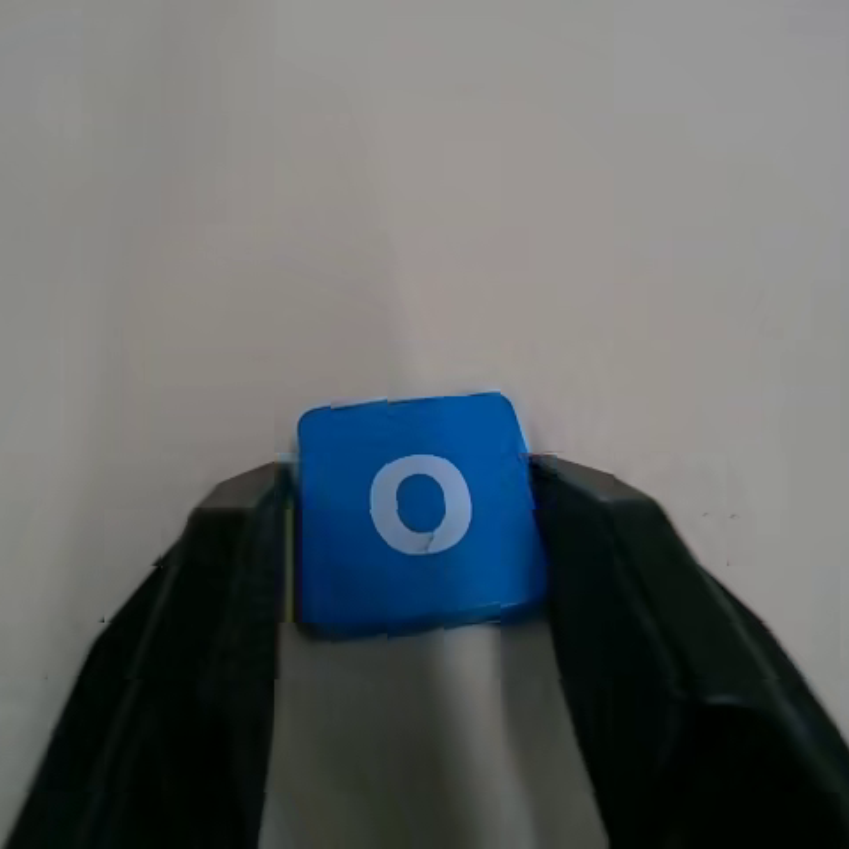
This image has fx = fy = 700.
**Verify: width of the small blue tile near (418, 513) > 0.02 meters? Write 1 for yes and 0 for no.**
1

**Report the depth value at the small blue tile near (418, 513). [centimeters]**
9.4

